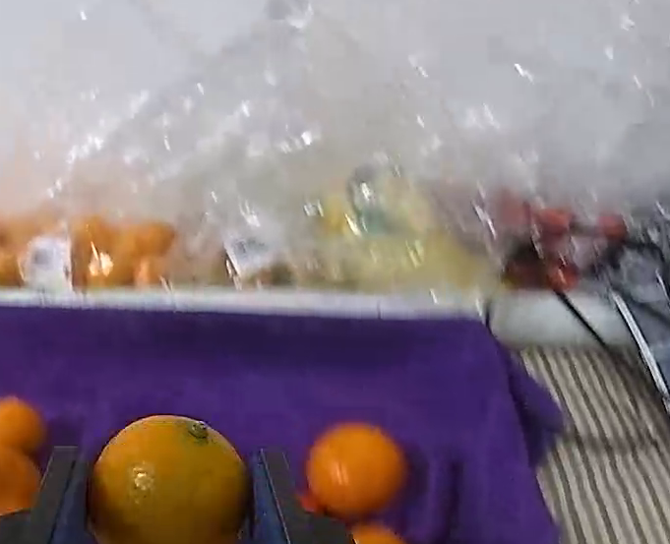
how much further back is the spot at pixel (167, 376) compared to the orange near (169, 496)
From the camera, the spot at pixel (167, 376) is more distant than the orange near (169, 496) by 23.0 centimeters.
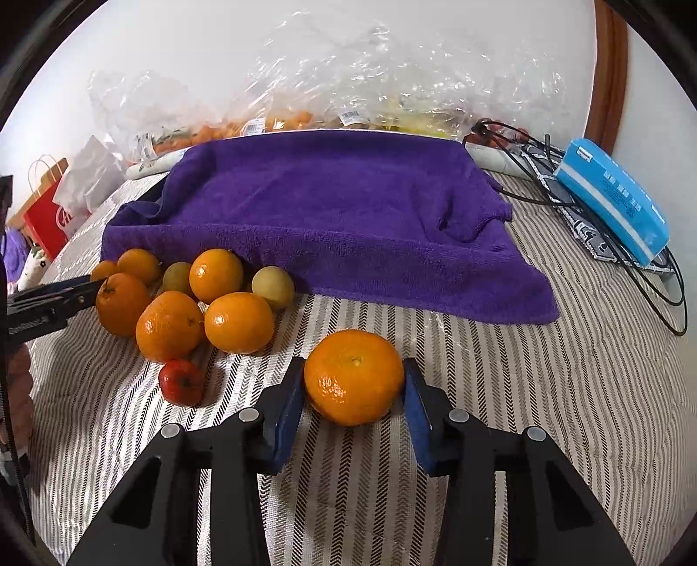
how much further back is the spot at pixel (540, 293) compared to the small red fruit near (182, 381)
From the camera, the spot at pixel (540, 293) is more distant than the small red fruit near (182, 381) by 3.1 centimeters.
